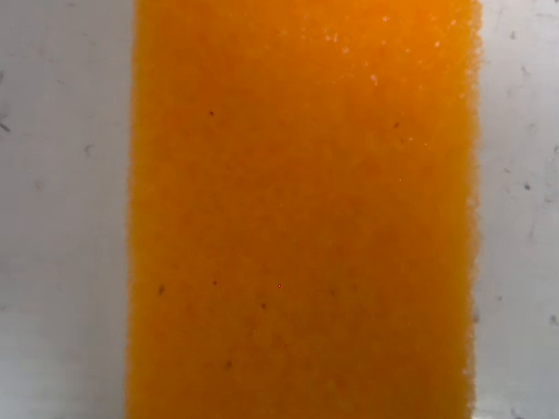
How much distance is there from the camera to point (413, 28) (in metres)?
0.091

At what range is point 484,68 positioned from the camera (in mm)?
110

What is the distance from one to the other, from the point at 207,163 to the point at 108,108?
3.4 cm

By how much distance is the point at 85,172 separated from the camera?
109 mm

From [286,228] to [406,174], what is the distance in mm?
26

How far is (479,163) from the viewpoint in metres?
0.112

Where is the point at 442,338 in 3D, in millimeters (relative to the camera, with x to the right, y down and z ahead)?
(32, 23, 93)

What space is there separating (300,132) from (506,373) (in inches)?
2.96

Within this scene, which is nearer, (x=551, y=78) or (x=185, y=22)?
(x=185, y=22)

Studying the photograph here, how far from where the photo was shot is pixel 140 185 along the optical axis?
3.53 inches

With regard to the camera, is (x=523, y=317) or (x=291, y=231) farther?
(x=523, y=317)

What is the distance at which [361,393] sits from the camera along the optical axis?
9.3cm

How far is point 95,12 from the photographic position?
107mm

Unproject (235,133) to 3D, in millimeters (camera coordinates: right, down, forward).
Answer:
(-8, -14, 91)

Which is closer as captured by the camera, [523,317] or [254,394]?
[254,394]

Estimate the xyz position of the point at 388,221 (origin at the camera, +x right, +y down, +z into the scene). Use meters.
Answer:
(0.022, 0.002, 0.093)

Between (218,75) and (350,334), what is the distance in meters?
0.054

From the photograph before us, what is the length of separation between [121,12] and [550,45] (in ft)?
0.338

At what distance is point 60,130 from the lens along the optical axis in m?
0.108

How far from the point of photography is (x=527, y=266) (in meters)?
0.113

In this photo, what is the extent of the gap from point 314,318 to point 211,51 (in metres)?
0.053
